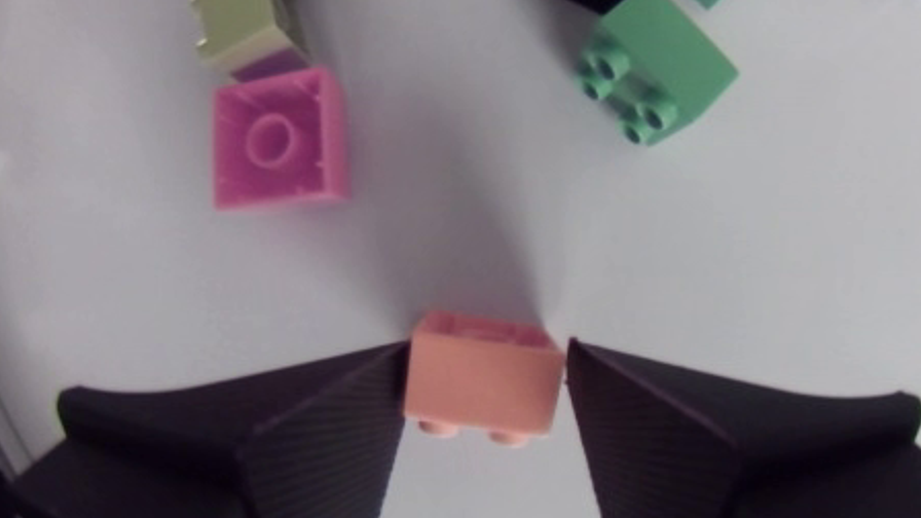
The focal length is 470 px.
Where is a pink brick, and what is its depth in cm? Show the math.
Location: (486, 362)
Opposite edges: (409, 368), (557, 391)
Apparent size = √((557 − 409)² + (391 − 368)²) = 150 px
Real size ≈ 3.1 cm
Depth = focal length × real size / apparent size = 470 × 3.1 / 150 = 9.7 cm
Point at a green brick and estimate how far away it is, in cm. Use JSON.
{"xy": [654, 68], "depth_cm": 9.6}
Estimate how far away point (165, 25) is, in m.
0.12
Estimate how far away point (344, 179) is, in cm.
11.5
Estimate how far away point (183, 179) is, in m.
0.12
